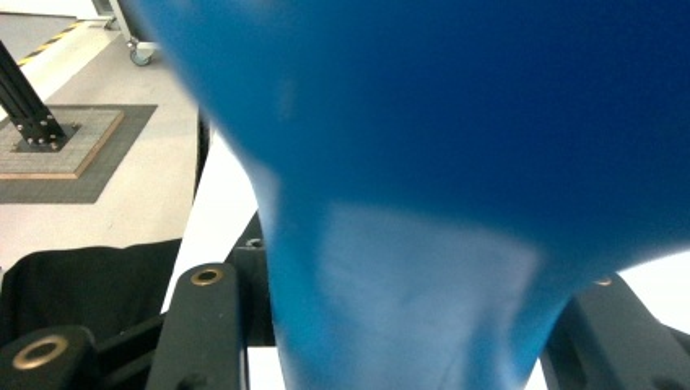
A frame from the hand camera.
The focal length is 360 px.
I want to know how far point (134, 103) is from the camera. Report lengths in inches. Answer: 62.5 inches
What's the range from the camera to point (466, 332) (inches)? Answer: 2.5 inches
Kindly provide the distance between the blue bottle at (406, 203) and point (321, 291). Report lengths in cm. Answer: 2.6 centimeters
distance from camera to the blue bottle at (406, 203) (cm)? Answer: 4.9 centimeters
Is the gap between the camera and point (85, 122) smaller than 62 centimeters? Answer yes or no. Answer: No
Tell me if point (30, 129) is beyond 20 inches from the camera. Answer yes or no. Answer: Yes
